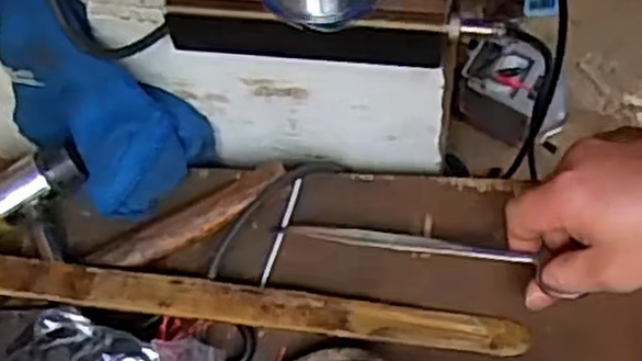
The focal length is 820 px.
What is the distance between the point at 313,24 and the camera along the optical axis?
0.400 meters

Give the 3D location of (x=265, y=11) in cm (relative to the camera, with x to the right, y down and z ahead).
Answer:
(-2.7, -8.2, 40.4)

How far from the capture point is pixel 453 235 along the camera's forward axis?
49.9 centimetres

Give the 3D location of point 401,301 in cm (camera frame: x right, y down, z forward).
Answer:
(4.8, 7.2, 48.8)

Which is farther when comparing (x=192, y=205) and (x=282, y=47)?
(x=192, y=205)

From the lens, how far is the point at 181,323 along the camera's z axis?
476mm

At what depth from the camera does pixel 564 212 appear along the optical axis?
1.320ft

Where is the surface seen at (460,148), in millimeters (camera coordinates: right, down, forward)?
(201, -45, 1174)

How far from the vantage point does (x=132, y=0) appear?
17.87 inches

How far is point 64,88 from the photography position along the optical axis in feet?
1.539

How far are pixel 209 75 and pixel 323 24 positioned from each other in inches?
4.32

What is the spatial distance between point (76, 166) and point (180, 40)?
126 mm

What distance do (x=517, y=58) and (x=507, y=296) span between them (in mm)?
676

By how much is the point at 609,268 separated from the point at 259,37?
0.681 feet

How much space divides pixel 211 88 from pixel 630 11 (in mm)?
867

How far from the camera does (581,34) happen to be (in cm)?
118.1

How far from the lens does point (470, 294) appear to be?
1.574 ft

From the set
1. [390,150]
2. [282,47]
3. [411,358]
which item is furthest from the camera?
[390,150]

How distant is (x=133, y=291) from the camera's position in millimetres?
471

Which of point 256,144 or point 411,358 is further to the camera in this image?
point 256,144

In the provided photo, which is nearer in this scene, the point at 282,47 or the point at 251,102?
the point at 282,47

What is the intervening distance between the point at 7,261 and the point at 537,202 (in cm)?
29.3

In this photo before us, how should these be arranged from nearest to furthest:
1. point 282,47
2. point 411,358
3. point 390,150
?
point 282,47 → point 411,358 → point 390,150
